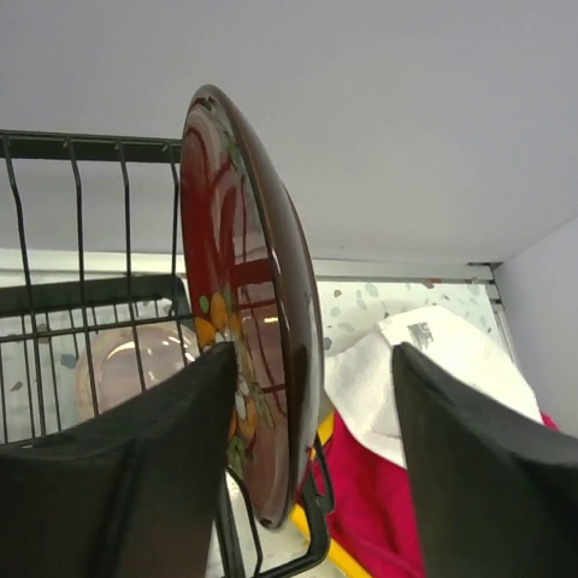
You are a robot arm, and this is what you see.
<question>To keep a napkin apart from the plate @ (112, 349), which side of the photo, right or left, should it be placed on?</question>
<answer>Right.</answer>
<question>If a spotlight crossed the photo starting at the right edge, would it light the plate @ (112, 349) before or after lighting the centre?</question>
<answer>After.</answer>
